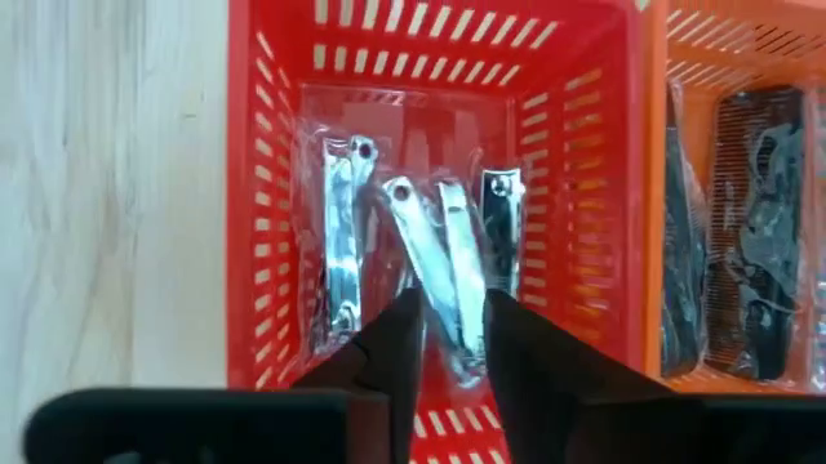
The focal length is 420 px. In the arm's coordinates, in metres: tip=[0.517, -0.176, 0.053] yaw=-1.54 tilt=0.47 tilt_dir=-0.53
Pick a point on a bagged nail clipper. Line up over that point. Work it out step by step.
Bagged nail clipper: pixel (454, 290)
Going straight down, the gripper lands at: (405, 286)
Error right in the image ≈ 0.015 m
Error up in the image ≈ 0.000 m
Image right, in the arm's axes = (cos(yaw), sin(yaw)) = (cos(-1.54), sin(-1.54)) = (0.031, -1.000)
Image up, in the arm's axes = (-sin(yaw), cos(yaw)) = (1.000, 0.031)
Move = error right · image right + error up · image up = 0.015 · (0.031, -1.000) + 0.000 · (1.000, 0.031) = (0.000, -0.015) m
Target = tip + move = (0.517, -0.176) + (0.000, -0.015) = (0.517, -0.191) m
Length of the move = √(0.000² + (-0.015)²) = 0.015 m
Already lined up (within 0.02 m)? 0.015 < 0.02, so yes
